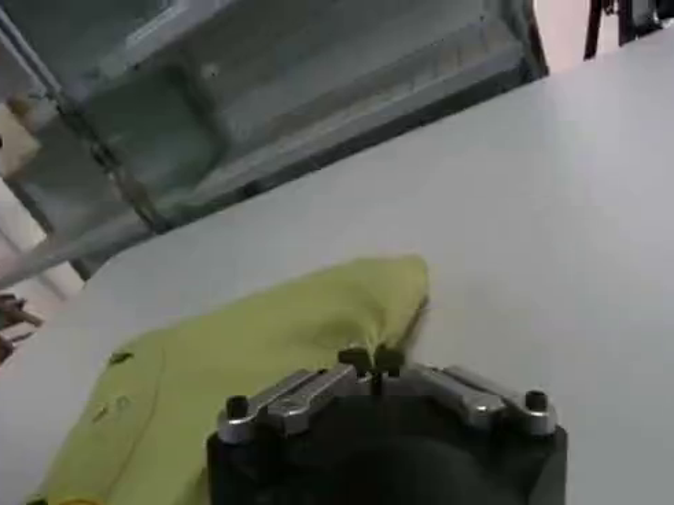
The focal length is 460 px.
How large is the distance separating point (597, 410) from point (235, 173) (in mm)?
1109

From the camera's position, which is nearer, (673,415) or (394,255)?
(673,415)

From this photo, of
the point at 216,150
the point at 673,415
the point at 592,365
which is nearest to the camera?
the point at 673,415

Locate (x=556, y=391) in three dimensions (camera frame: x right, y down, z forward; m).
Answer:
(0.099, 0.063, 0.198)

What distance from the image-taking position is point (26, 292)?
245.0 cm

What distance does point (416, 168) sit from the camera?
18.93 inches

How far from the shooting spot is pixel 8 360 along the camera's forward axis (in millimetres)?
647

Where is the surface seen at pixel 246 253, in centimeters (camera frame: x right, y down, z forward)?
(-10.2, 0.1, 52.5)

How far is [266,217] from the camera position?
0.589 meters

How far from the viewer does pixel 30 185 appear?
1832mm

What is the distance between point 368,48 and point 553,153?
3.436ft

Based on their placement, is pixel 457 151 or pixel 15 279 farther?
pixel 15 279

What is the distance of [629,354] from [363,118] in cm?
92.1

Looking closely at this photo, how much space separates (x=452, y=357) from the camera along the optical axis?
245 mm

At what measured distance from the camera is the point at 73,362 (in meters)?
0.514

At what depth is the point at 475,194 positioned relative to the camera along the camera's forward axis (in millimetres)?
374

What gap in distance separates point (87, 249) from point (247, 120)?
0.641m

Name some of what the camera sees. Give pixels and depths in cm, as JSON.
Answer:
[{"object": "T-shirt", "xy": [247, 378], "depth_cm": 30.3}]
